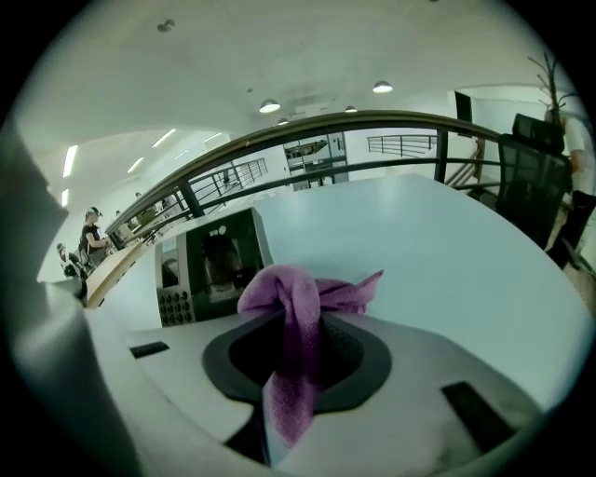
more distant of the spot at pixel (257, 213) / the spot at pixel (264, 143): The spot at pixel (264, 143)
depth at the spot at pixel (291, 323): 3.5 inches
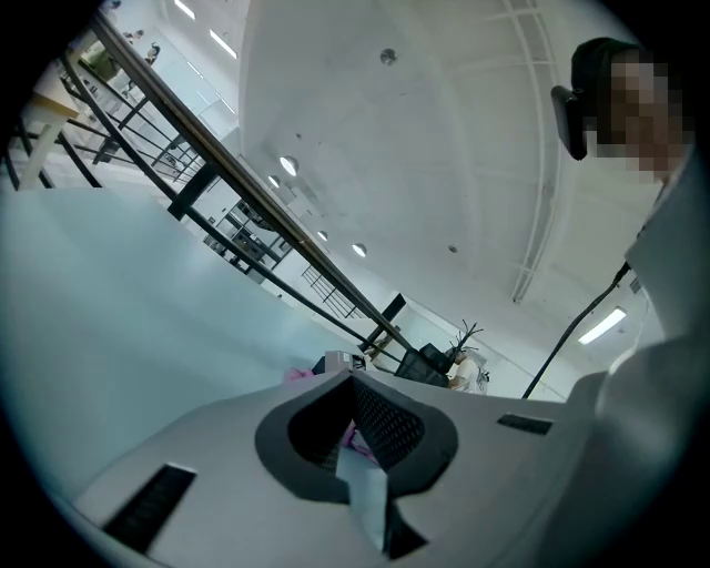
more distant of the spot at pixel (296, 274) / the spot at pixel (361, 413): The spot at pixel (296, 274)
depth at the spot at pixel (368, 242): 193.5 inches
